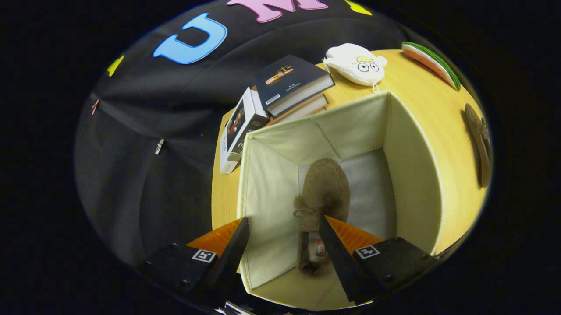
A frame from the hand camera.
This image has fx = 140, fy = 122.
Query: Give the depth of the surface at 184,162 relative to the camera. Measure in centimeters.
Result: 73.7
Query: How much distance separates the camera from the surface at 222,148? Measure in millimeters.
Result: 476
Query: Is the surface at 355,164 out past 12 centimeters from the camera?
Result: yes
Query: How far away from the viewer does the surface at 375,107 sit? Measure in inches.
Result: 4.9
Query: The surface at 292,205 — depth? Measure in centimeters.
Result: 25.1
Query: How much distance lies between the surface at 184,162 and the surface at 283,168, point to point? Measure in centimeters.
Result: 78.3
